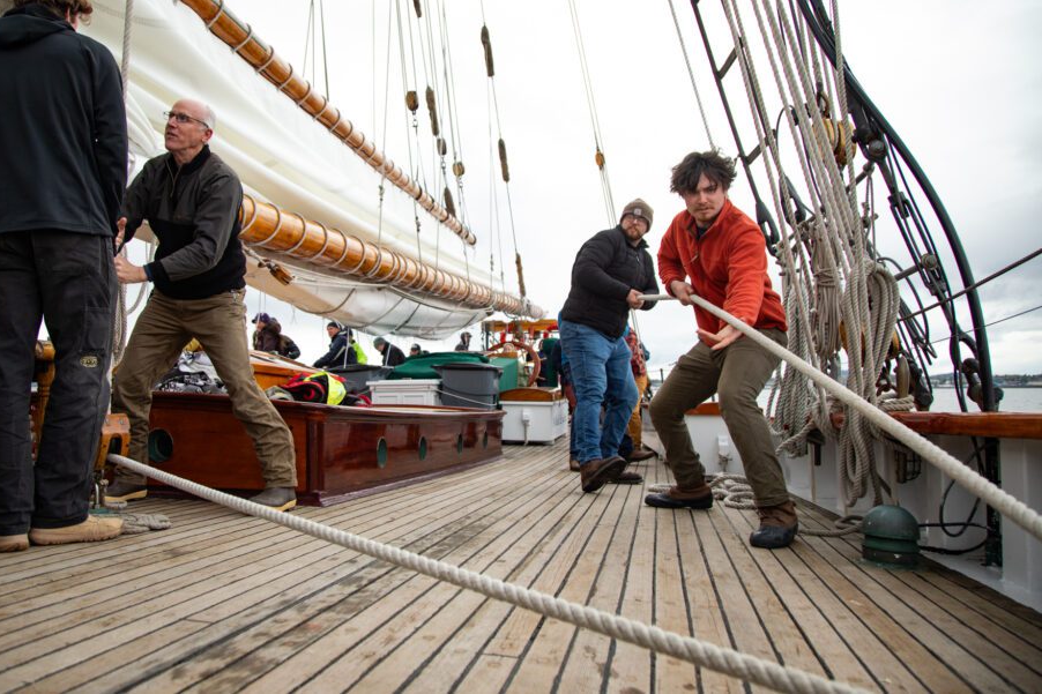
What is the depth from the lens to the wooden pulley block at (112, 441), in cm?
221.8
